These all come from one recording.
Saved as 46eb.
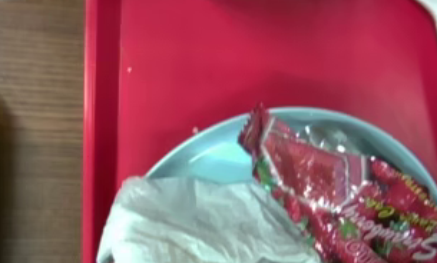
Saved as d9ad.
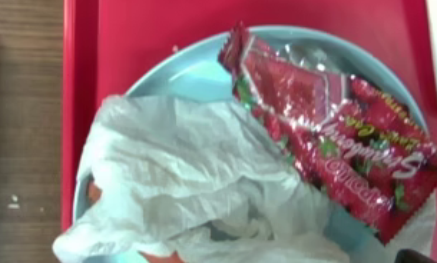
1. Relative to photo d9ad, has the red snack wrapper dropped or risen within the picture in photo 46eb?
dropped
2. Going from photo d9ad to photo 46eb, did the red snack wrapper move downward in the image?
yes
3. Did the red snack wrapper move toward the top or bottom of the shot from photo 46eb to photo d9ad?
top
